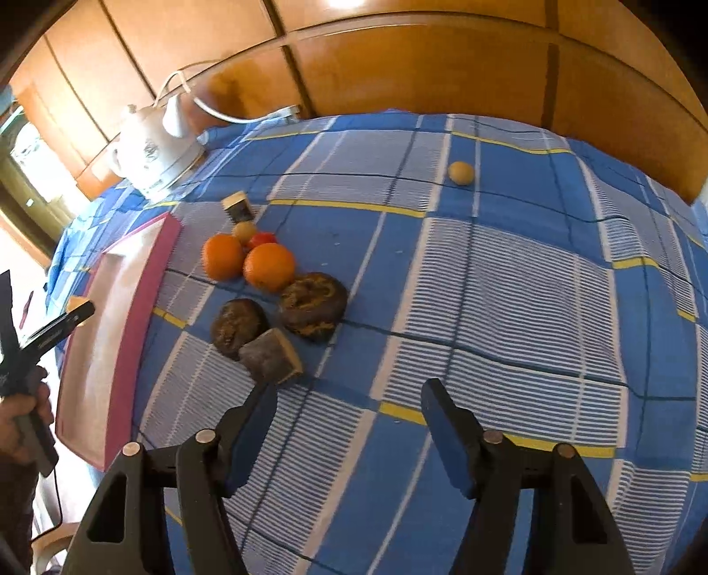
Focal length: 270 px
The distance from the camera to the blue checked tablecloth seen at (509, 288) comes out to 169 millimeters.
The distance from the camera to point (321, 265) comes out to 215 millimeters.
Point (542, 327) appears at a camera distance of 149 millimeters.
